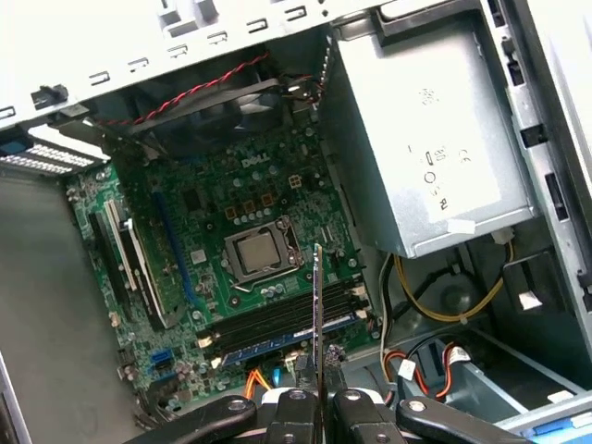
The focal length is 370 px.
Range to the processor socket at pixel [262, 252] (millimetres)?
345 mm
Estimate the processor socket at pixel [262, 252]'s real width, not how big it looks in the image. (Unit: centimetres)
6.5 cm
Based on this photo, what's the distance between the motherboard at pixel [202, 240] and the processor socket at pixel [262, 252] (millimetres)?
59 mm
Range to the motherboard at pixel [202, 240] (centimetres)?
35.0 cm
